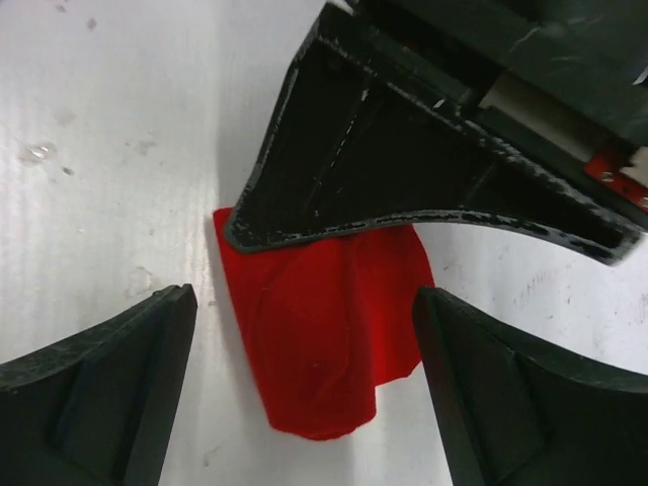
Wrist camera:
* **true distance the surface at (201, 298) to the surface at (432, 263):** 11.2 centimetres
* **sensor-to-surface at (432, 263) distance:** 21.8 centimetres
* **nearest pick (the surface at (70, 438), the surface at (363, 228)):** the surface at (70, 438)
